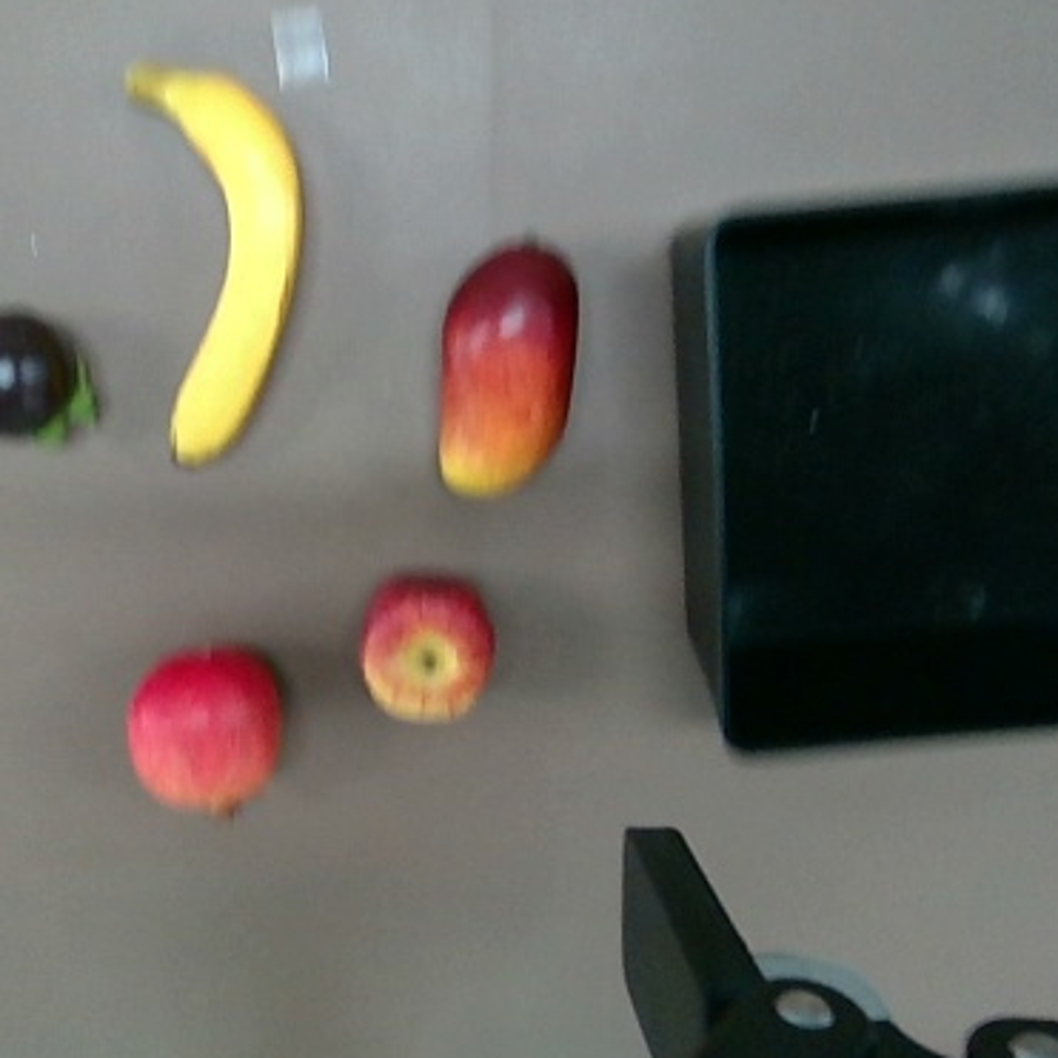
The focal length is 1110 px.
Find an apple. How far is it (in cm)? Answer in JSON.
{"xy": [426, 657], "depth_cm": 52.0}
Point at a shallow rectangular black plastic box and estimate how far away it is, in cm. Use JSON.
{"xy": [982, 414], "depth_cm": 55.2}
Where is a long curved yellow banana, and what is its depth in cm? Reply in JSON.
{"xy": [229, 126], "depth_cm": 50.9}
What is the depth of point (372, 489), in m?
0.568
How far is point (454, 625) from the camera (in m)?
0.520
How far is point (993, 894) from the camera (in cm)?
60.2
